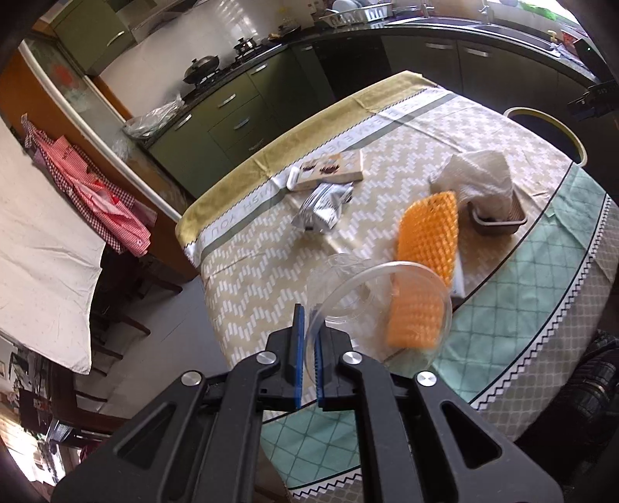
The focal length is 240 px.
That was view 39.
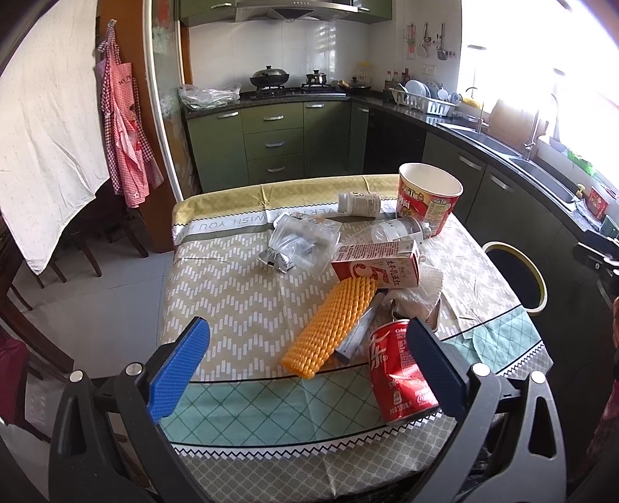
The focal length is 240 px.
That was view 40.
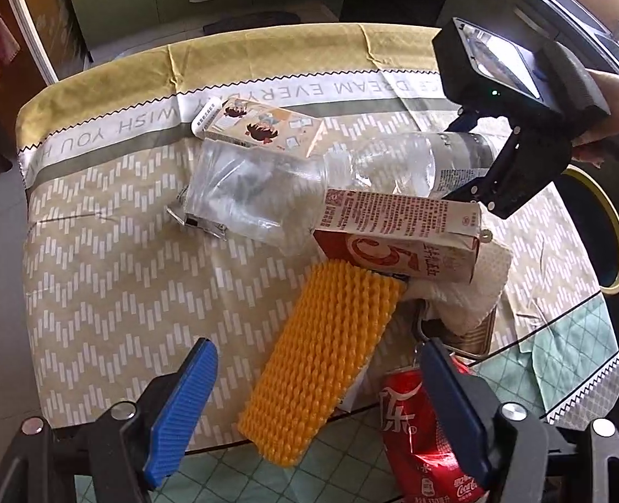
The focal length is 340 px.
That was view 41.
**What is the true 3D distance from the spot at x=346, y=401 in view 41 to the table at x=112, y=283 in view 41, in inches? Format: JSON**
{"value_in": 8}

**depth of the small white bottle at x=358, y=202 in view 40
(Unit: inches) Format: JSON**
{"value_in": 17}

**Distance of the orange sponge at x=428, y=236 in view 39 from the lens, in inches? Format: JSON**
{"value_in": 7}

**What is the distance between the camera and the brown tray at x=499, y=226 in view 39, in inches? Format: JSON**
{"value_in": 7}

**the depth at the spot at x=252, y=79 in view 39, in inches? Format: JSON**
{"value_in": 52}

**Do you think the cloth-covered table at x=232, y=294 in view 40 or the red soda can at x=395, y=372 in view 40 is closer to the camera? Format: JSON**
{"value": "red soda can"}

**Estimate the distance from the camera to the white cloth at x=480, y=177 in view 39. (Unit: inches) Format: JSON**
{"value_in": 8}

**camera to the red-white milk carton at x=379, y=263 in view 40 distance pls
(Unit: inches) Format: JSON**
{"value_in": 11}

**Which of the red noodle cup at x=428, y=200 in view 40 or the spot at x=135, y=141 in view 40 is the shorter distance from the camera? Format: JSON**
{"value": "red noodle cup at x=428, y=200 in view 40"}

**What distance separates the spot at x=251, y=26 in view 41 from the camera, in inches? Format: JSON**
{"value_in": 57}

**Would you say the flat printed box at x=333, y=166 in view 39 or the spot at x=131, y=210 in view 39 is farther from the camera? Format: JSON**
{"value": "spot at x=131, y=210 in view 39"}

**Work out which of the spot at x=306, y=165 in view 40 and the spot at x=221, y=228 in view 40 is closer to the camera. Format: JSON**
{"value": "spot at x=221, y=228 in view 40"}

